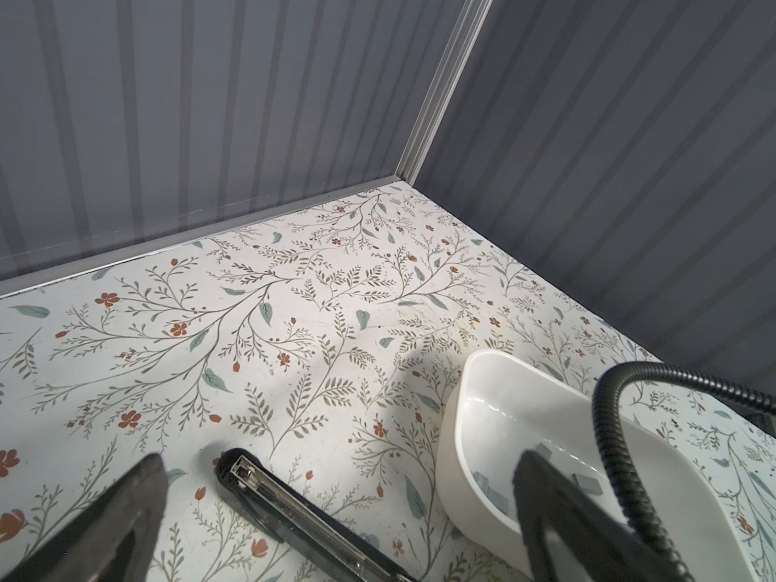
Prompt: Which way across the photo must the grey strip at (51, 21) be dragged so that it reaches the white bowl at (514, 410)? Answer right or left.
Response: right

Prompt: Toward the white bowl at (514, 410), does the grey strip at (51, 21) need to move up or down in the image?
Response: down

